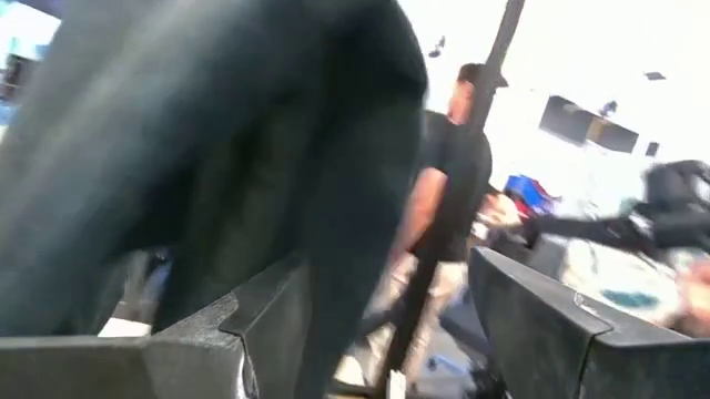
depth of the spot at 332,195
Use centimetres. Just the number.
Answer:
10.1
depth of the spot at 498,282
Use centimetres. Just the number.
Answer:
8.7
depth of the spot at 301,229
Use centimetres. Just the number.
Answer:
10.4
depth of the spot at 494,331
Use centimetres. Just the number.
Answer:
9.0
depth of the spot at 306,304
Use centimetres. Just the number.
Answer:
9.6
